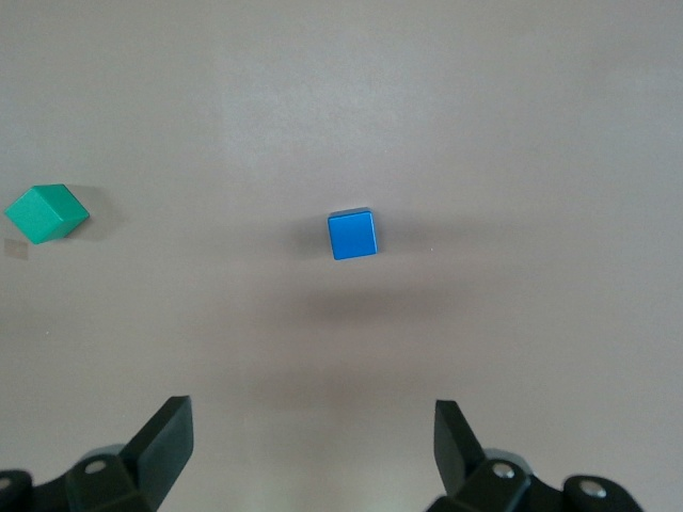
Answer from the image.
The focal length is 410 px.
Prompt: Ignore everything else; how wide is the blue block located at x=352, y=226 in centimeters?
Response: Approximately 5.0 cm.

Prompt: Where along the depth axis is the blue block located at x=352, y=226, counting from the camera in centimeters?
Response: Approximately 46.0 cm.

